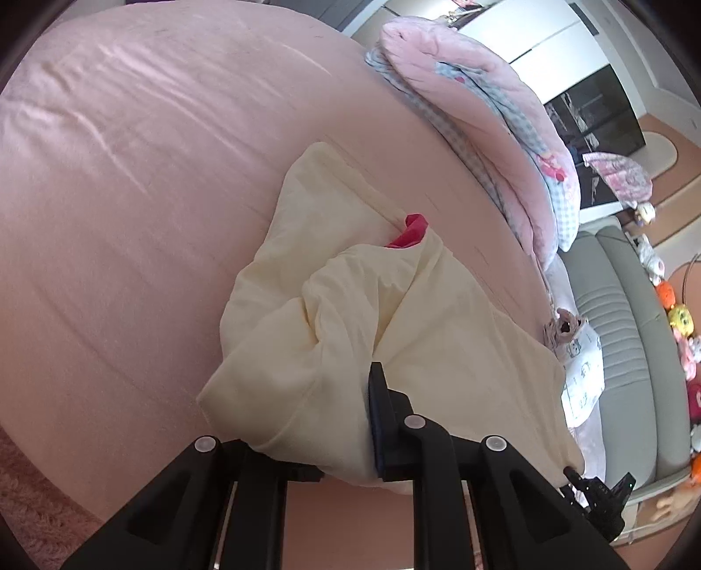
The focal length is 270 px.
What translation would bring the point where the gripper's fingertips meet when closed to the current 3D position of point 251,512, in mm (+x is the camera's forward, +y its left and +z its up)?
(-86, 21, -13)

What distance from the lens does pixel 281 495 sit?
0.179 feet

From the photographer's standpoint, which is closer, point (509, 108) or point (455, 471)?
point (455, 471)

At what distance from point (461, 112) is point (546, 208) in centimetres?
37.0

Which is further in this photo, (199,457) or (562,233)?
(562,233)

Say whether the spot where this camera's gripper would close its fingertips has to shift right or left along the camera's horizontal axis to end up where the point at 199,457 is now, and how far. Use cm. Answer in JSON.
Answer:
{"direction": "left", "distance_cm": 4.1}

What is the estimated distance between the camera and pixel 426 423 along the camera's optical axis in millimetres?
81

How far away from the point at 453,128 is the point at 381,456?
813 mm

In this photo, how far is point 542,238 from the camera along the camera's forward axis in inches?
26.44

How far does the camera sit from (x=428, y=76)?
49.9 cm

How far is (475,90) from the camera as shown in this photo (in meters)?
0.484

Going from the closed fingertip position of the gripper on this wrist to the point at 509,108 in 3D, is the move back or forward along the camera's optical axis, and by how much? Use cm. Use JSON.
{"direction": "forward", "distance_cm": 36.4}

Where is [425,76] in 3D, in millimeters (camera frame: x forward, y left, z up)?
(502, -205, 576)

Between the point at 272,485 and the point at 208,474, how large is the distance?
0.018 m

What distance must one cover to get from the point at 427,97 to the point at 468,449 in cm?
80.5

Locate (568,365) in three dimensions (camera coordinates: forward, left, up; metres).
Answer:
(0.411, -0.466, -0.139)

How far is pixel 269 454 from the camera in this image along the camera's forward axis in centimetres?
6.6

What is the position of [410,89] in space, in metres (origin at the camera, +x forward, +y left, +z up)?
(0.583, -0.183, 0.595)

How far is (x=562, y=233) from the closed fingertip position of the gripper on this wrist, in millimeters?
939

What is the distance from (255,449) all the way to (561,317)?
0.688m

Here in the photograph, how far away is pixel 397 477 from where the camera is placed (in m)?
0.069

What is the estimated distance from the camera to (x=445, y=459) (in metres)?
0.062

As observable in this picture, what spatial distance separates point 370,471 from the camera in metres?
0.080

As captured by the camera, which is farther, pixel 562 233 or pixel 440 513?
pixel 562 233
